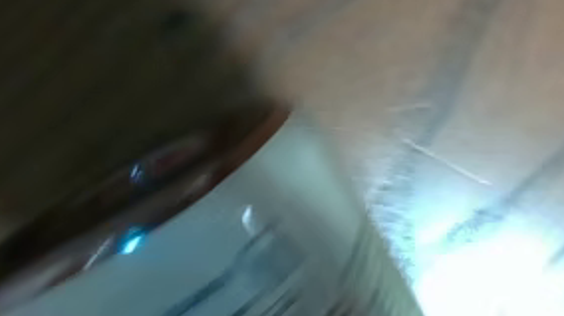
Euclidean the surface at (122,142)–the surface at (563,285): 11.8 cm
camera depth of the surface at (122,142): 15.2 cm
camera-to-surface at (517,171) distance: 15.8 cm
range to the surface at (396,42): 15.1 cm
d(the surface at (132,74), the surface at (517,171)): 9.4 cm
